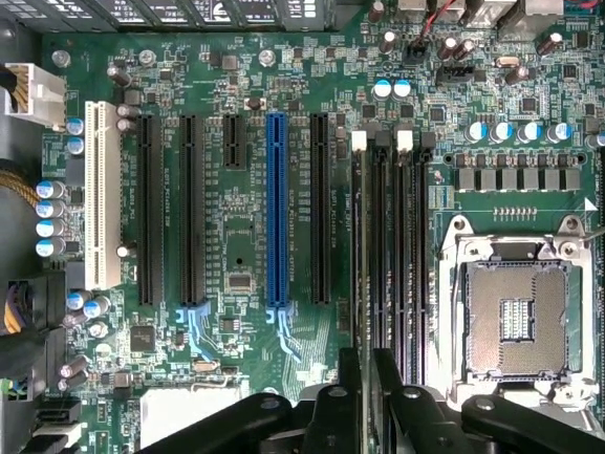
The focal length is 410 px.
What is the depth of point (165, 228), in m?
0.201
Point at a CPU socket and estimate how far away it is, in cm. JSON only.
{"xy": [516, 312], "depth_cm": 20.2}
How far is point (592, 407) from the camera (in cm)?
20.2
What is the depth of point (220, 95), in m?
0.203
